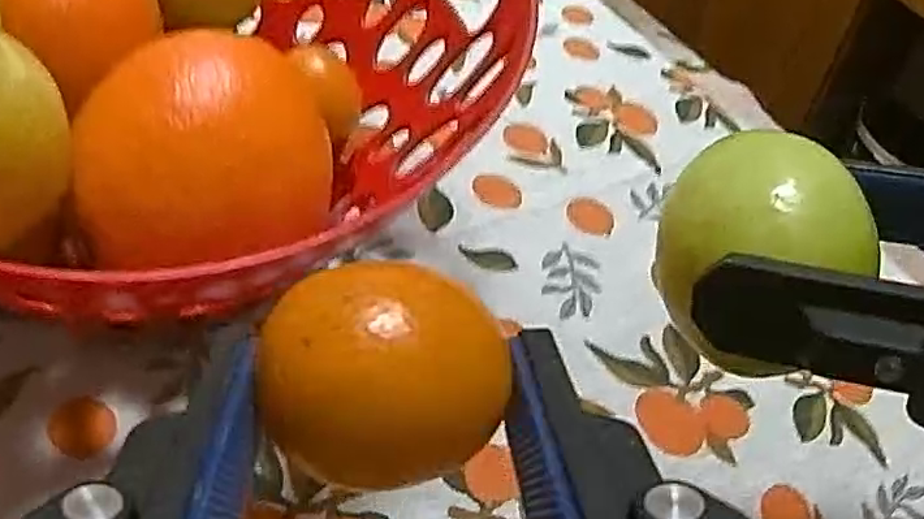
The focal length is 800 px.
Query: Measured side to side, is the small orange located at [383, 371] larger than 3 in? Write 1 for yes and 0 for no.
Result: 0
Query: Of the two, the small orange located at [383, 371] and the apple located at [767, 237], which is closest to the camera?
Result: It's the small orange.
